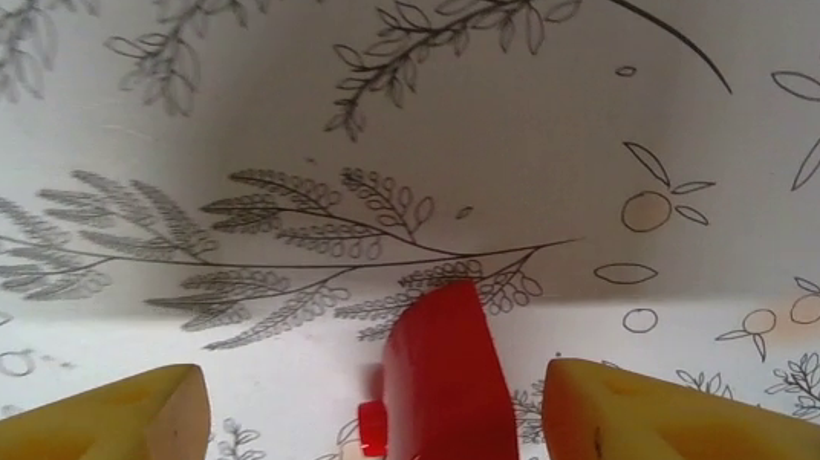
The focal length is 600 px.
Q: Compute the distance from the fingertips to the red lego. Give it in centimeters.
A: 1.2 cm.
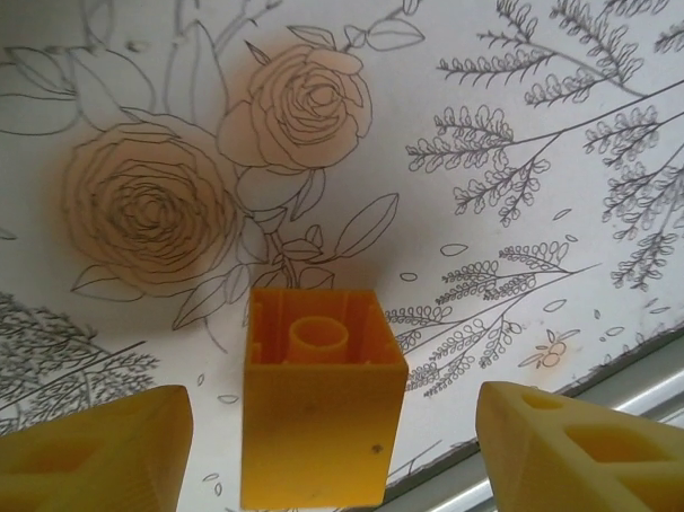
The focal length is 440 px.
Q: Compute the distance from the fingertips to the yellow lego at [326, 370]. Give it in centimeters.
A: 1.5 cm.
